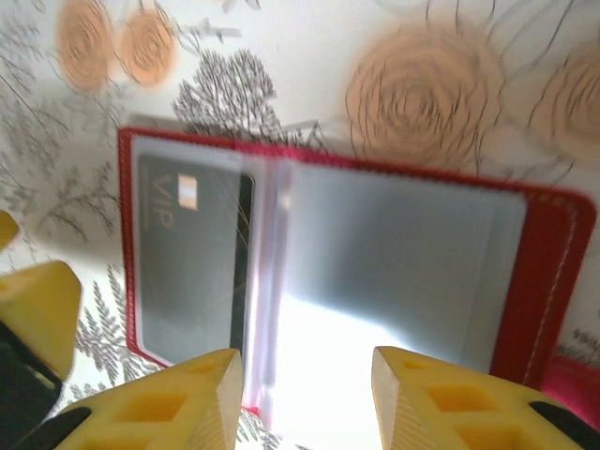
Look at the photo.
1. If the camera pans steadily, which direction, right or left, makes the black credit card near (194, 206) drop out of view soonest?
Right.
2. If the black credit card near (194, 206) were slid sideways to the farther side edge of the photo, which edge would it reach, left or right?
Right.
